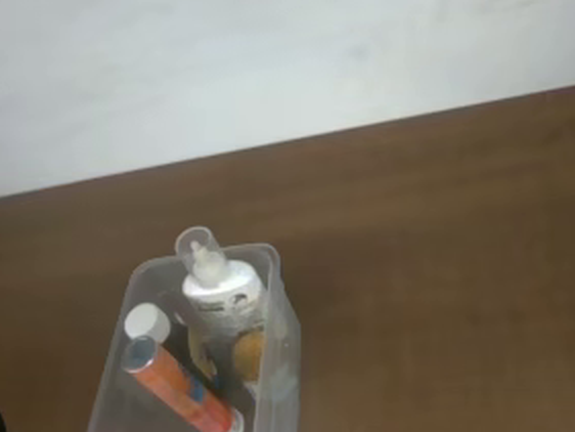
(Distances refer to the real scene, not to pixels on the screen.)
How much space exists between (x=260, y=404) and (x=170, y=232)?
1.045ft

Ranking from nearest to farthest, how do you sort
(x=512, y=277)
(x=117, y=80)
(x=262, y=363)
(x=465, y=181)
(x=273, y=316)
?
(x=262, y=363) < (x=273, y=316) < (x=512, y=277) < (x=465, y=181) < (x=117, y=80)

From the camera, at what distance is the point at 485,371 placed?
519mm

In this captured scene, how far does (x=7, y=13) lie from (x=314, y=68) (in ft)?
1.018

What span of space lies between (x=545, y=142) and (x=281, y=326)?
12.89 inches

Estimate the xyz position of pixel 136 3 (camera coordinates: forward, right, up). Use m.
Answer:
(0.649, -0.146, 0.207)

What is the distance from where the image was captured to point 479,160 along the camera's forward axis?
0.661 metres

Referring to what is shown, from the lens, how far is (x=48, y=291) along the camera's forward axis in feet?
2.426

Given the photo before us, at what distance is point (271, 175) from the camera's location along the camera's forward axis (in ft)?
2.445

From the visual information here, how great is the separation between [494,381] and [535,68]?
1.117 ft

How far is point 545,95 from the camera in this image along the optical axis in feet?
2.265

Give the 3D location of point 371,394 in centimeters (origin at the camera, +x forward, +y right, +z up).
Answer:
(53.9, 6.9, -14.4)

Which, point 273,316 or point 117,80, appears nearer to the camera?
point 273,316

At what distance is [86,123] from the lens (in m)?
0.777

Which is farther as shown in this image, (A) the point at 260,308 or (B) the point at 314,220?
(B) the point at 314,220

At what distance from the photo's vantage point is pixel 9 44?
27.45 inches

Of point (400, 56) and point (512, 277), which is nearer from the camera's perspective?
point (512, 277)

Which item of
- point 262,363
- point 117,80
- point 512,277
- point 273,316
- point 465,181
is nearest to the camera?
point 262,363

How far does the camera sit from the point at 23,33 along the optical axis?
687 mm

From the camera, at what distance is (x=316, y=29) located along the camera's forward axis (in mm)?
658

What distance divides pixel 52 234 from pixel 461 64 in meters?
0.506

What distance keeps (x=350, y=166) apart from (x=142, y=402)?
316 millimetres

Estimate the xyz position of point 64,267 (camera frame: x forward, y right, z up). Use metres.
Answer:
(0.758, -0.247, -0.056)
